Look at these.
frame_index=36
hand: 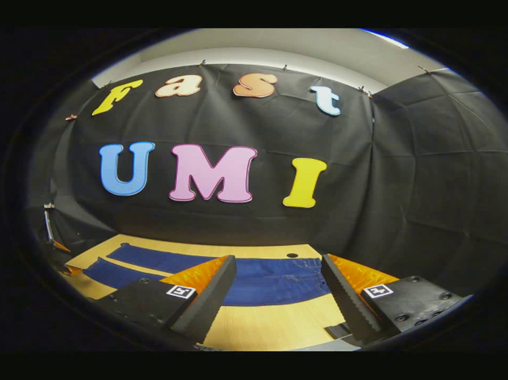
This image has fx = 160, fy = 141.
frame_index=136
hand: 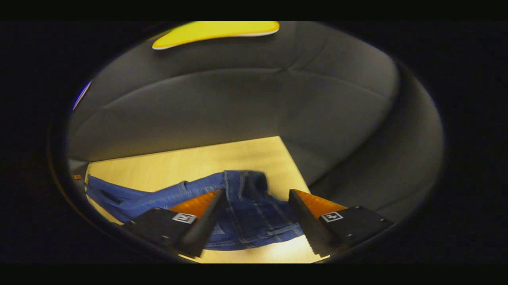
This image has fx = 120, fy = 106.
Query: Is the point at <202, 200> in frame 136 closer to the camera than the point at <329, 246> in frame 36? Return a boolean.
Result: true
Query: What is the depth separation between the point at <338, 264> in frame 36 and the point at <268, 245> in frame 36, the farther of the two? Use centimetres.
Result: 67.1 cm
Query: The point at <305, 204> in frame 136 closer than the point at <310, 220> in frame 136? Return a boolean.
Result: false
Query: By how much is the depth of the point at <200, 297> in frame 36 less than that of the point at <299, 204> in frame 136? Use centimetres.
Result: 4.1 cm
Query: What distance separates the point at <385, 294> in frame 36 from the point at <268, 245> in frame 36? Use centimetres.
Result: 78.1 cm
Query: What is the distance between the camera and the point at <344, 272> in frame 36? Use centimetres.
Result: 8.9 cm
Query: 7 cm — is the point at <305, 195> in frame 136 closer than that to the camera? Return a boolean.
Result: false
